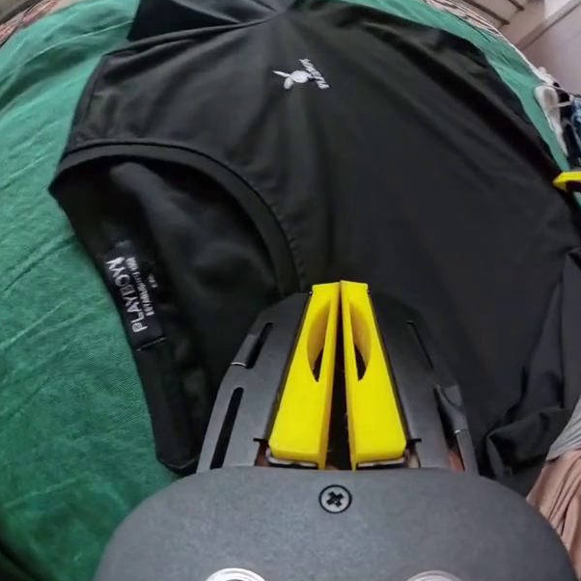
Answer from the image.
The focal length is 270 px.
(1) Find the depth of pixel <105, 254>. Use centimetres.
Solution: About 19.4 cm
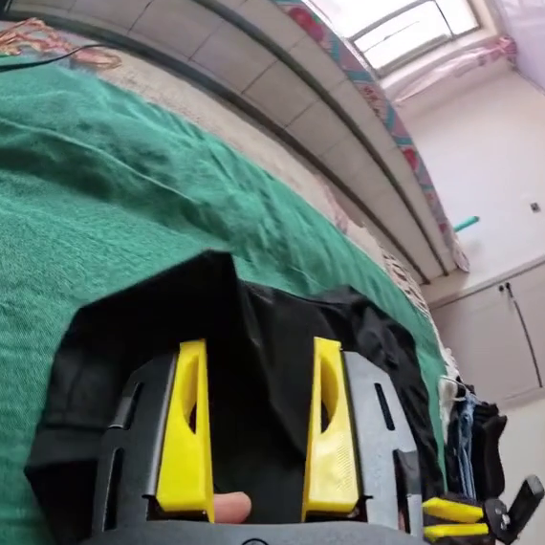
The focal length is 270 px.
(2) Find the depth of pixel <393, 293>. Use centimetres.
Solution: About 85.0 cm
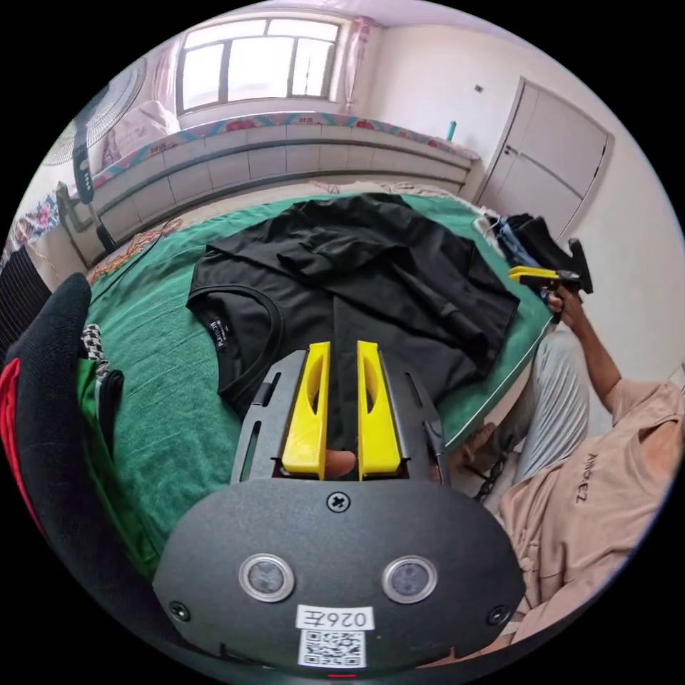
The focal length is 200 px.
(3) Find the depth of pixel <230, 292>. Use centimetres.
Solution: About 38.7 cm
